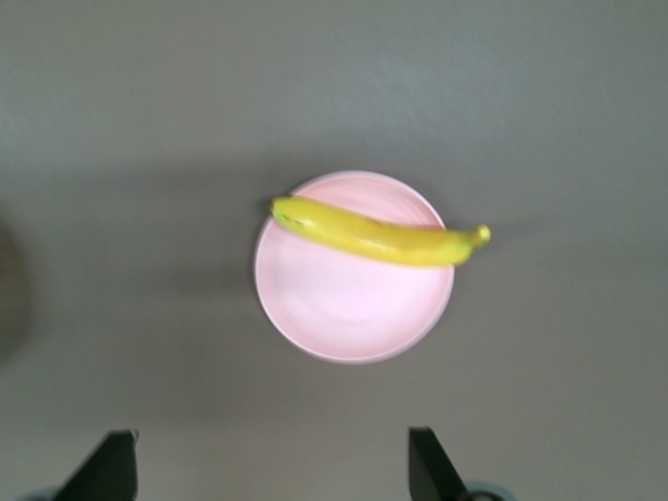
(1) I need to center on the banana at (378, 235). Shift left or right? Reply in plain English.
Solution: To bring the tool in line with the banana at (378, 235), nudge it right.
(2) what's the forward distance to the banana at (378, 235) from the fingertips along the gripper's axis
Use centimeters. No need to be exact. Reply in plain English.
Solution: Measured along the approach axis, the fingertips are short of the banana at (378, 235) by 28 centimeters.
